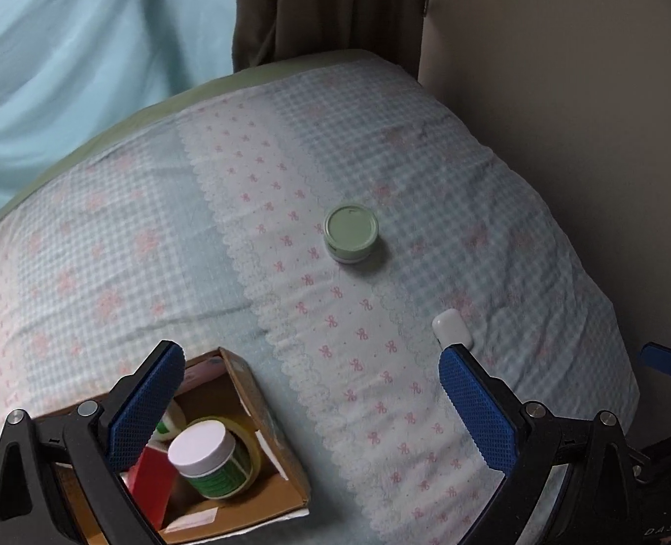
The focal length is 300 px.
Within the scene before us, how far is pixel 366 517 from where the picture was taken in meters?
0.27

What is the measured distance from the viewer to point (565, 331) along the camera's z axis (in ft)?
1.20

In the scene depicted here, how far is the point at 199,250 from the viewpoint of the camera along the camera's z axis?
38.8 centimetres

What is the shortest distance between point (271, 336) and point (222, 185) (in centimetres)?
24.3

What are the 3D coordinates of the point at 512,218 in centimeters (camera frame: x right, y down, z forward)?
(29.2, -8.5, 43.5)

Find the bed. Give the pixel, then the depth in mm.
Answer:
[263, 164], 447 mm

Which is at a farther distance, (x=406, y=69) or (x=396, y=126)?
(x=406, y=69)

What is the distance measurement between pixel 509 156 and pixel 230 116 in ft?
2.14

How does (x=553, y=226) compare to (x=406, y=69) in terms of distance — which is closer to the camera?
(x=553, y=226)

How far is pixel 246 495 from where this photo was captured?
0.811ft

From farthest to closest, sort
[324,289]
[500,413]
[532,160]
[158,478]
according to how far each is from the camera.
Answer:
[532,160] → [324,289] → [158,478] → [500,413]

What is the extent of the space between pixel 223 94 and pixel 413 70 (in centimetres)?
54.5

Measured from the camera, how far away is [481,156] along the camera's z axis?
0.50 metres

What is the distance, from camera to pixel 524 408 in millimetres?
69

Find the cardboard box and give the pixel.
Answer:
(263, 430)

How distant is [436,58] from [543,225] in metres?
0.54

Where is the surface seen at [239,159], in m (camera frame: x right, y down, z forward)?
(-0.153, -0.182, 0.449)

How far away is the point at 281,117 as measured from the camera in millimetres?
488

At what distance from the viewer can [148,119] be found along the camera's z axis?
1.571 feet
